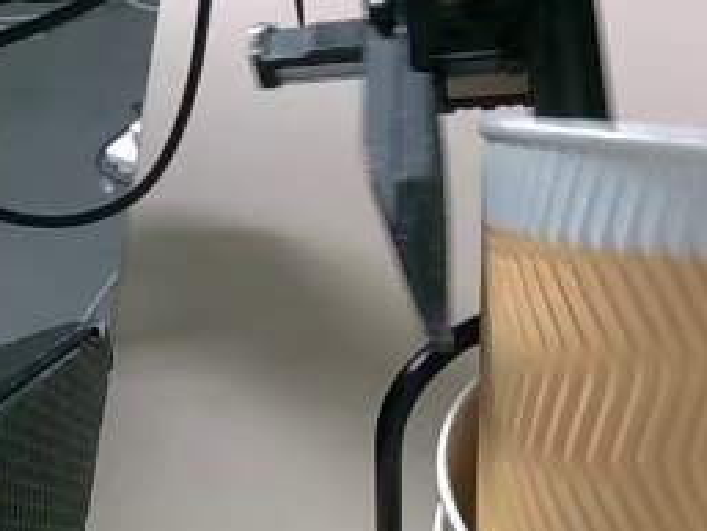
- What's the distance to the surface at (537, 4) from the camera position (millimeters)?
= 225
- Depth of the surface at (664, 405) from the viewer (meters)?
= 0.165
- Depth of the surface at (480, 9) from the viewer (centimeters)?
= 22.6
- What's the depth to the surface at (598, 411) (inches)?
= 6.7
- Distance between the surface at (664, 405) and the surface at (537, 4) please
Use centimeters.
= 9.7
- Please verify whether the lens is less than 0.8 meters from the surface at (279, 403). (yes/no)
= yes
